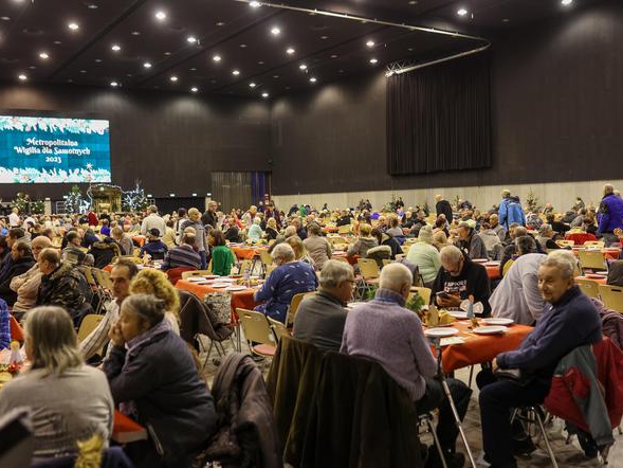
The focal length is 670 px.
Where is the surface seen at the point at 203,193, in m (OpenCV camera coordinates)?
(-4.87, -1.84, 30.29)

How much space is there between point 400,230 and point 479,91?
12307mm

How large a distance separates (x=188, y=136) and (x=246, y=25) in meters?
11.8

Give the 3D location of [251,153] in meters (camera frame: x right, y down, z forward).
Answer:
(-2.85, -3.83, 31.72)

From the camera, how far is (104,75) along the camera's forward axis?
25.8 m

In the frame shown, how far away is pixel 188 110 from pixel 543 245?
23701mm

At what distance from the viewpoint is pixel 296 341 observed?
3.66 metres

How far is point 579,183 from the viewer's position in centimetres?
1949

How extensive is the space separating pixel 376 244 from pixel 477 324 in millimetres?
5185

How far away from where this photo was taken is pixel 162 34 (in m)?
19.6

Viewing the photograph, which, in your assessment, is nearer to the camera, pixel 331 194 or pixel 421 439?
pixel 421 439

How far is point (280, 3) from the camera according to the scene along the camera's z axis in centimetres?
1639

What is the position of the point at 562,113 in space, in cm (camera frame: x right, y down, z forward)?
(749, -359, 1990)

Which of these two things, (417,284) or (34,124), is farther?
(34,124)

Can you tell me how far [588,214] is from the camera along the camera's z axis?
13131 millimetres

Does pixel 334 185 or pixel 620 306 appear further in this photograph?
pixel 334 185

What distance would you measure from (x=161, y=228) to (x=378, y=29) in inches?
369

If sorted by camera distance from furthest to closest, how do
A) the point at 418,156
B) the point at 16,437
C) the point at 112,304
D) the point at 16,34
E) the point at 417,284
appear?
the point at 418,156
the point at 16,34
the point at 417,284
the point at 112,304
the point at 16,437

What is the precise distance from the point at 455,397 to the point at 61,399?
235cm

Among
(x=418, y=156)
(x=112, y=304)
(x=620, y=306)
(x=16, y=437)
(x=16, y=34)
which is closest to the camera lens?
(x=16, y=437)

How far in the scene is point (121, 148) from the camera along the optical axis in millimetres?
28159

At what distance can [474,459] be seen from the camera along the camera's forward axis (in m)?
4.11

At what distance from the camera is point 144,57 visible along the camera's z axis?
74.9 ft
